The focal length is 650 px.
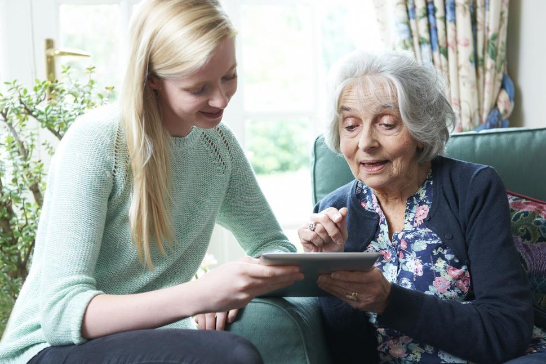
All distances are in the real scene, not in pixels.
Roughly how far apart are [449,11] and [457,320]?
1724mm

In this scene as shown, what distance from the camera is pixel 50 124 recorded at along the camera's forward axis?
2.13 m

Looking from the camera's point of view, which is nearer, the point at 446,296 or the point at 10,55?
the point at 446,296

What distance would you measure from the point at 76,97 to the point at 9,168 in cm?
41

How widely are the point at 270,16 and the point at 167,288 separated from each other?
6.81ft

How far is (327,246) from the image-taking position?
1574mm

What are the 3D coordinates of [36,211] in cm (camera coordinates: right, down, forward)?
(-77, 10, 213)

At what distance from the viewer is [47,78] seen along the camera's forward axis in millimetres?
2751

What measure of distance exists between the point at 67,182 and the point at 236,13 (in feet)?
6.16

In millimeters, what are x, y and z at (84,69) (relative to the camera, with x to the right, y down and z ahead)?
(-836, -499, 2896)

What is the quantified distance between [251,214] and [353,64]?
0.46 m

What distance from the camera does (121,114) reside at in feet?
4.56

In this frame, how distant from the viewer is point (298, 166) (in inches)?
145

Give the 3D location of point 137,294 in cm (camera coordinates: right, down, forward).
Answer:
(-26, 22, 127)

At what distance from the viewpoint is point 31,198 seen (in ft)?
9.24

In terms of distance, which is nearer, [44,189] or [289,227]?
[44,189]

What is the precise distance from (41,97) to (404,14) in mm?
1496

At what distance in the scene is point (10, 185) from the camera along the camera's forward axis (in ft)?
6.99

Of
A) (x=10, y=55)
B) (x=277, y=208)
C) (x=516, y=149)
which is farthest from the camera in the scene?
(x=277, y=208)

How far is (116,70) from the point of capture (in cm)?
295

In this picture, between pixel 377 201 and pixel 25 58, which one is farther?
pixel 25 58

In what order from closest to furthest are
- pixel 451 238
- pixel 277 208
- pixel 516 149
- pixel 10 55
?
pixel 451 238 → pixel 516 149 → pixel 10 55 → pixel 277 208

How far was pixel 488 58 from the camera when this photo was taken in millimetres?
2825
